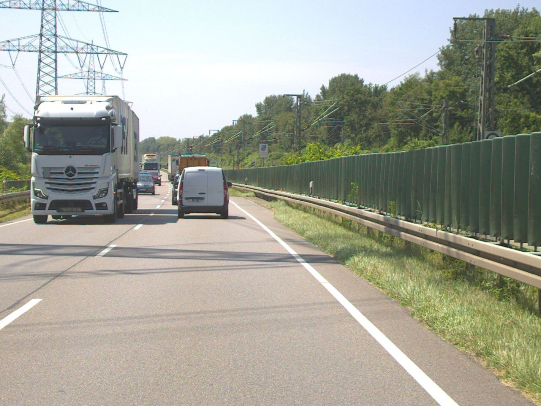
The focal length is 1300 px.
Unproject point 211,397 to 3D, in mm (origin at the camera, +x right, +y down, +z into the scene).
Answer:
(-405, 1323, 8929)

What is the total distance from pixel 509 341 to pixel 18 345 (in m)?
4.29

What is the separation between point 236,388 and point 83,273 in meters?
10.5

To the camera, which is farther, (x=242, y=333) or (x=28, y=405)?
(x=242, y=333)

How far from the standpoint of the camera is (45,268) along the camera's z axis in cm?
2014

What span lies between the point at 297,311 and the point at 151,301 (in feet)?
6.34

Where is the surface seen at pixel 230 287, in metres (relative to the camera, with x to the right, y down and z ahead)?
(-0.54, 1.13, 17.43)

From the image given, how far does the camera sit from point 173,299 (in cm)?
1563

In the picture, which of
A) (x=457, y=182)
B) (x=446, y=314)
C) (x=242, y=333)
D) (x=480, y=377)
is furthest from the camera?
(x=457, y=182)

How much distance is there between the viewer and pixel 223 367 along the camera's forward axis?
33.7 ft

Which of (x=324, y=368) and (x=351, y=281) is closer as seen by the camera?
(x=324, y=368)

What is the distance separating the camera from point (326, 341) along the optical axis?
471 inches

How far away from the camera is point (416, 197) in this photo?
23.7m

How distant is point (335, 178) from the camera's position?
4112 centimetres

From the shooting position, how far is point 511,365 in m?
10.3

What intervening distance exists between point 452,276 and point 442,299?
9.88 ft

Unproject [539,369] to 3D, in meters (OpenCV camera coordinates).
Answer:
(1.96, 1.21, 9.58)

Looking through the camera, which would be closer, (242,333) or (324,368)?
(324,368)

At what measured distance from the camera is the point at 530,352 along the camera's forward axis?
10690 mm

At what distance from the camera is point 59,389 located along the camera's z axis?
9079mm

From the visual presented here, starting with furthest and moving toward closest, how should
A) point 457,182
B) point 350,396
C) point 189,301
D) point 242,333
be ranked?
point 457,182, point 189,301, point 242,333, point 350,396

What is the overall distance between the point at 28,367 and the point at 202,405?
214 centimetres

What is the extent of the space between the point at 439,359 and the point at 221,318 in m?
3.43
